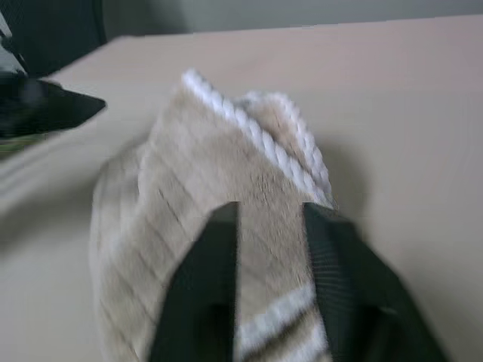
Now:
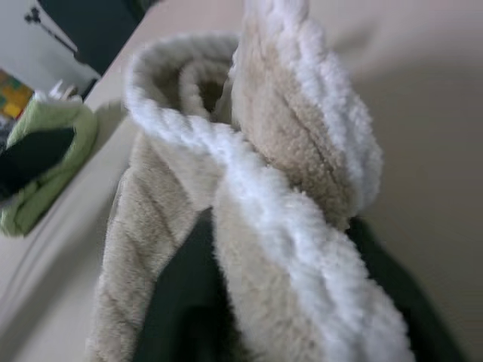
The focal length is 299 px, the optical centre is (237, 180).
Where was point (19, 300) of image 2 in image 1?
out of view
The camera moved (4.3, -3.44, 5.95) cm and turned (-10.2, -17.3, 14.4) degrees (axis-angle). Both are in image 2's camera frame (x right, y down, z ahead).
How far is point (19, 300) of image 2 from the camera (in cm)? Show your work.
Match in image 1: out of view, so can't triangulate
Depth ≈ 27.7 cm
